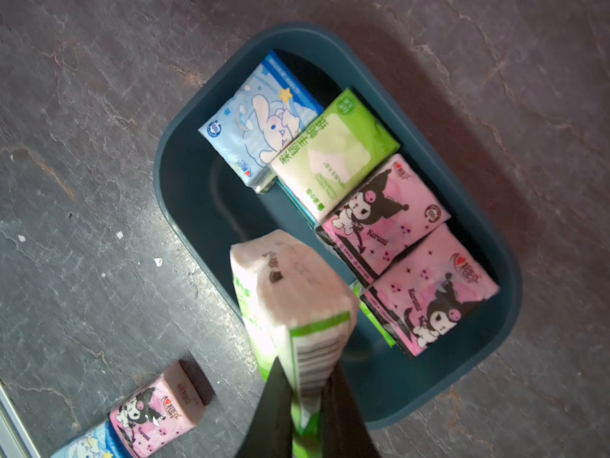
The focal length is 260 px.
What depth would a depth sensor at the camera report for the spot at pixel (223, 364)? In inches, please.
It's about 10.1 in away.

How far is the light green pack at (292, 301) from the spot at pixel (535, 170)? In inches, please.
Looks like 9.6 in.

Which one is less deep in the scene, the light green pack at (292, 301) or the spot at pixel (535, 170)?
The light green pack at (292, 301) sits closer.

Is the spot at pixel (472, 347) nearer the camera than the spot at pixel (101, 324), or is it the reverse?
the spot at pixel (472, 347)

Can you tell me which is farther away, the spot at pixel (72, 62) or the spot at pixel (514, 229)?
The more distant is the spot at pixel (72, 62).

